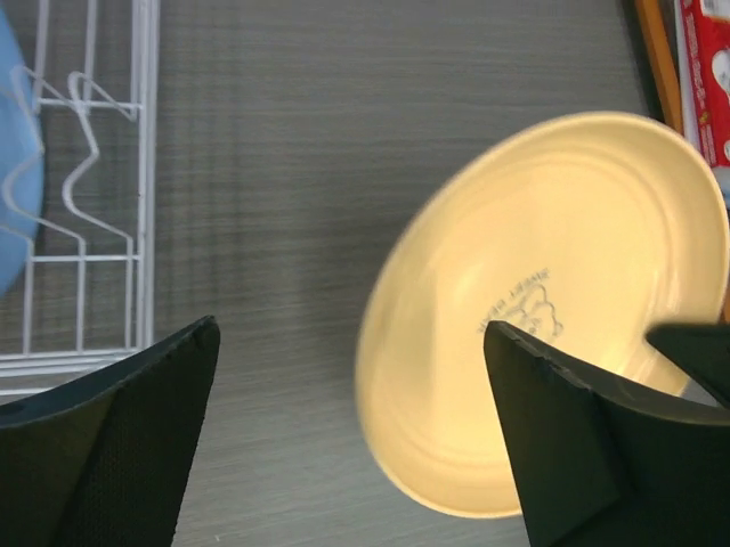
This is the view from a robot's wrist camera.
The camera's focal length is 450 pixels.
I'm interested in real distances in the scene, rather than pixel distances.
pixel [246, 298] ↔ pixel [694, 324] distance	280 mm
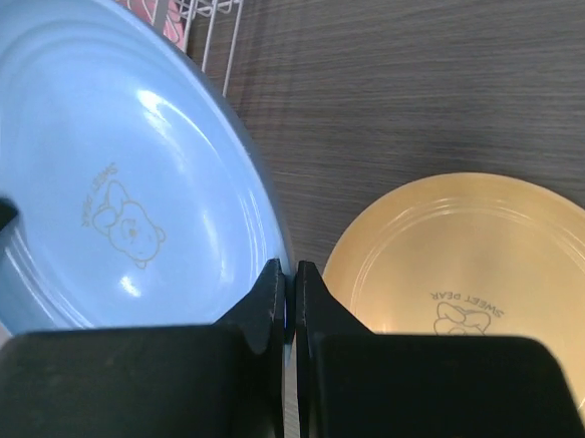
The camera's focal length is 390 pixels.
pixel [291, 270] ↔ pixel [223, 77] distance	344 mm
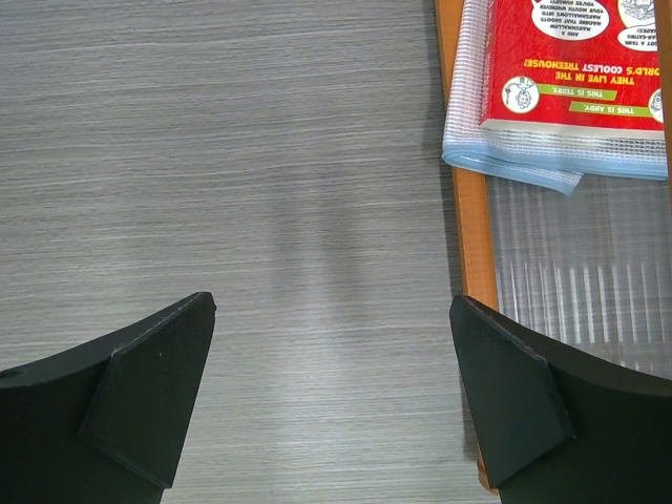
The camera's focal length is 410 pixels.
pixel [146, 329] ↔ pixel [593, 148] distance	275 mm
